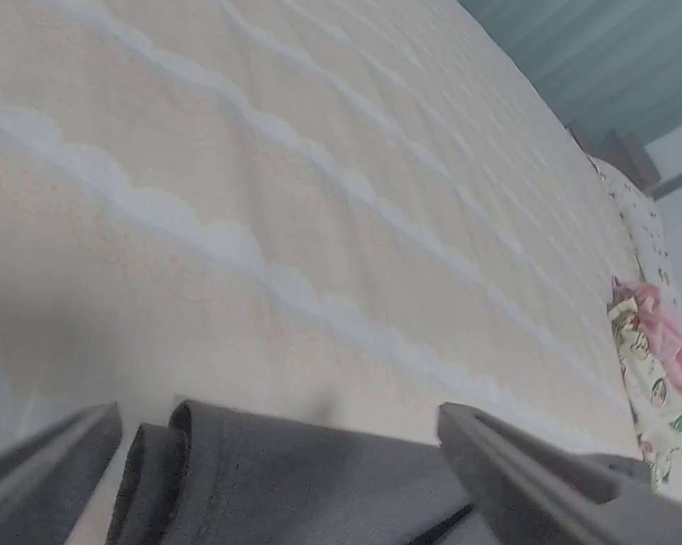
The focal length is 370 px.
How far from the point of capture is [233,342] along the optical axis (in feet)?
0.40

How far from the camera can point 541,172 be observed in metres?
0.56

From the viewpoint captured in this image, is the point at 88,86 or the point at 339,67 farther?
the point at 339,67

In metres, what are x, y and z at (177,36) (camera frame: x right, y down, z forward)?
(-0.081, -0.122, 0.153)

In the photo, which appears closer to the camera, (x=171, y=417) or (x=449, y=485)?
(x=171, y=417)

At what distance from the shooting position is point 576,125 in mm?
1618

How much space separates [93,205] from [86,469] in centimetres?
8.1

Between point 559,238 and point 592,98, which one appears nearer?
point 559,238

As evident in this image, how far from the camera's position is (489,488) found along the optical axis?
0.08 m

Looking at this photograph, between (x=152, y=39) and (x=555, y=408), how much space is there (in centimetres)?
37.8

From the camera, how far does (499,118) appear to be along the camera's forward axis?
51.3cm

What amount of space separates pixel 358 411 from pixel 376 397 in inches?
0.50

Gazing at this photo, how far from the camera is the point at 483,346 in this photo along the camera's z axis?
233mm

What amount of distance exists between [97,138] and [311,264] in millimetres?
100

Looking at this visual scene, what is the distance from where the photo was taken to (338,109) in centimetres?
21.8

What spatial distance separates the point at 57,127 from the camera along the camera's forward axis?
99 millimetres

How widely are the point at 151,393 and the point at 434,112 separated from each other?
1.079ft

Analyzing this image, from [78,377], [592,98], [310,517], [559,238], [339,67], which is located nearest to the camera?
[78,377]

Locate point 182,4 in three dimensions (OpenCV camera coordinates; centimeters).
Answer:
(-8.7, -15.4, 16.4)

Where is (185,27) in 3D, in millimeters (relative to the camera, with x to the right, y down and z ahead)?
(-80, -131, 159)

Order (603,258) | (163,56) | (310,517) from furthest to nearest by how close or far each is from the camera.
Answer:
1. (603,258)
2. (163,56)
3. (310,517)

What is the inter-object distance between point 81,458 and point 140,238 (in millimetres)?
71

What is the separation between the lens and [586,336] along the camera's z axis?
0.41 meters
